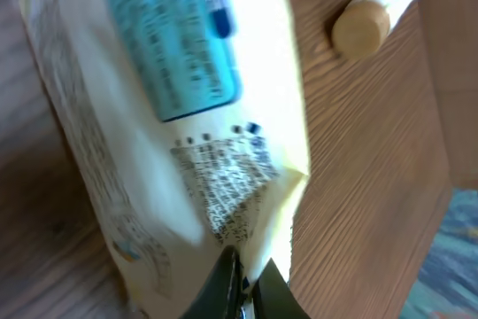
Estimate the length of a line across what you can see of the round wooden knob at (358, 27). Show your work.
True span ≈ 4.9 cm
Opposite edges: (341, 14), (381, 45)
Span in the image = √((381 - 341)² + (45 - 14)²) = 51 px
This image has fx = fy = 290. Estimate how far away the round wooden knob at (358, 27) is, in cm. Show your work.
Depth = focal length · true span / span in the image = 290 · 4.9 / 51 = 27.9 cm
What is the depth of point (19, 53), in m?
0.141
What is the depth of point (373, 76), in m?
0.355
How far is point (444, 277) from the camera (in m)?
0.752
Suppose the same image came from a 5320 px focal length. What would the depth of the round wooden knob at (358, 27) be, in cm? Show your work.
Depth = focal length · true span / span in the image = 5320 · 4.9 / 51 = 511.1 cm
